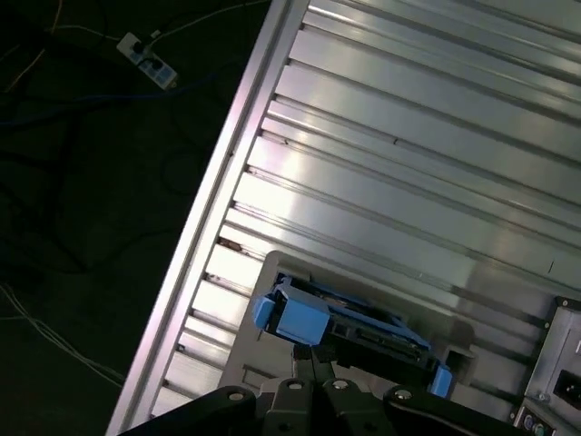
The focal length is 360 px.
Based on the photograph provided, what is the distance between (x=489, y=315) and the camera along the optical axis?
352 millimetres

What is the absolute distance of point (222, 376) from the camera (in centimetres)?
36.0

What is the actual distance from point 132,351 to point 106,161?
2.152 ft

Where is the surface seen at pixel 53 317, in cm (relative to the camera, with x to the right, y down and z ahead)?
(-82.1, 32.8, 123.9)

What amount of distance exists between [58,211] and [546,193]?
1385 millimetres

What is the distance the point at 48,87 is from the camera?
49.26 inches

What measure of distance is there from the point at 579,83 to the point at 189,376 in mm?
492

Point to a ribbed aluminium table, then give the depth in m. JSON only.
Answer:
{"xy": [408, 137], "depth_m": 0.364}

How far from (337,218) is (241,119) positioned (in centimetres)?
14.4

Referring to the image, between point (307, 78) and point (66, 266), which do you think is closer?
point (307, 78)

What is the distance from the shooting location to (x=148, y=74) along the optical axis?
1.22 meters

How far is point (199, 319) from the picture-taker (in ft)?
1.23

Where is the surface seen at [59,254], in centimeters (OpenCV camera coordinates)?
(-79.9, 11.0, 124.1)

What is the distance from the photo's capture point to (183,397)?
14.53 inches

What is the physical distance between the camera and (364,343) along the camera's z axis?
20.9 cm

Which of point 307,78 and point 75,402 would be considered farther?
point 75,402

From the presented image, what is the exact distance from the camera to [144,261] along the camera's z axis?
1216 mm

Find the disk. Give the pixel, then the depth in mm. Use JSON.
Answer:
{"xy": [363, 331], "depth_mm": 211}

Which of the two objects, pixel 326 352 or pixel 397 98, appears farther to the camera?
pixel 397 98
